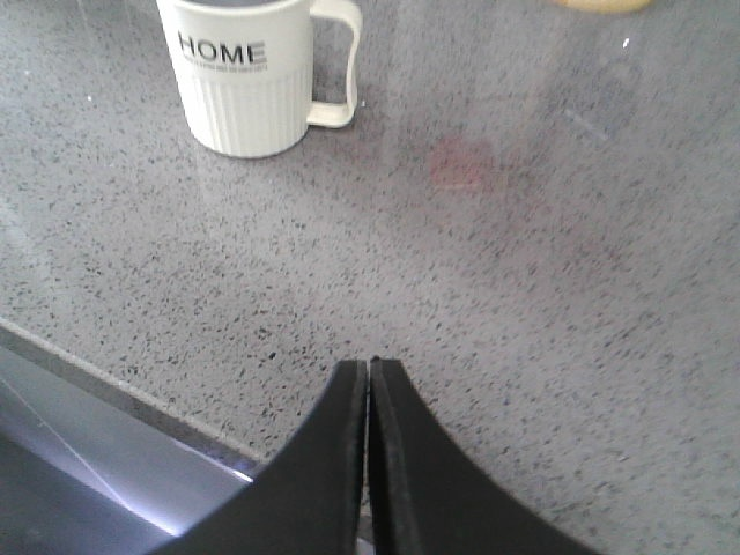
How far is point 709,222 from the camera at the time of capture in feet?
1.10

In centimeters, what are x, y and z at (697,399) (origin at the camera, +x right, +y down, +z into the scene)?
(14.9, 6.1, 25.8)

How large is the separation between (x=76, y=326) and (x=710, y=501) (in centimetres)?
27.7

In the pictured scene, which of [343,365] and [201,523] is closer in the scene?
[201,523]

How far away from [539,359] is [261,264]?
0.463 ft

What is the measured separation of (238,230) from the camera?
0.30 meters

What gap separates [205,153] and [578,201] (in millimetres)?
220

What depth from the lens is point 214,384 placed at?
24.3cm

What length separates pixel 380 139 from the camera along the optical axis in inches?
14.00

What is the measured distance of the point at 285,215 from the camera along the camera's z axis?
1.012ft

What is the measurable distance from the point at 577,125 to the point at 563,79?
51 mm

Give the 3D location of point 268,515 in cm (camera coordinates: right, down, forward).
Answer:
(-1.1, 2.8, 6.3)

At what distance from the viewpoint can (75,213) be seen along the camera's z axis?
29.8 centimetres

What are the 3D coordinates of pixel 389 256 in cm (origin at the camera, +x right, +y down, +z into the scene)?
(1.2, -0.4, 29.7)

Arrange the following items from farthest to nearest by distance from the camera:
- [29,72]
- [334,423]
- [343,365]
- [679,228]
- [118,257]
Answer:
1. [29,72]
2. [679,228]
3. [118,257]
4. [343,365]
5. [334,423]

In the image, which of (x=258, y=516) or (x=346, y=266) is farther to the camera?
(x=346, y=266)

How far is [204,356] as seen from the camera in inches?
9.88

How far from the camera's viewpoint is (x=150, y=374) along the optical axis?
9.63 inches

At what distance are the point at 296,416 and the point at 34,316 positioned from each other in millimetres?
129

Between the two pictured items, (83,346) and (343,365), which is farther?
(83,346)

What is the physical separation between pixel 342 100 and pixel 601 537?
286mm

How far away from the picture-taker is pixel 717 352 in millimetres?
281

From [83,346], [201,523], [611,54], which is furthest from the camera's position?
[611,54]
